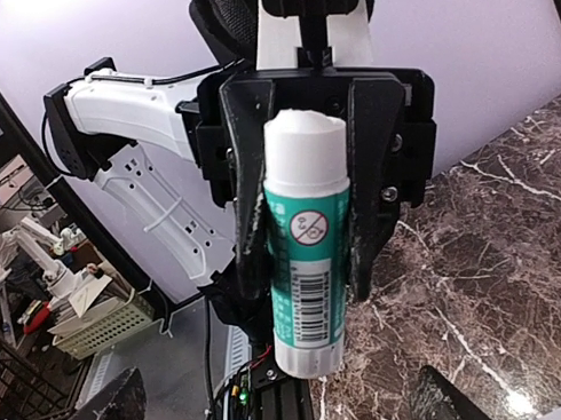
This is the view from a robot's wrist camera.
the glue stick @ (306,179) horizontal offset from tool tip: 0.007m right
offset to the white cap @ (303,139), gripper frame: 0.006m right, 0.058m up, 0.029m forward
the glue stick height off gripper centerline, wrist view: 0.048m up
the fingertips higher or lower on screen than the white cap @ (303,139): lower
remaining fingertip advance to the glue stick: 0.027m
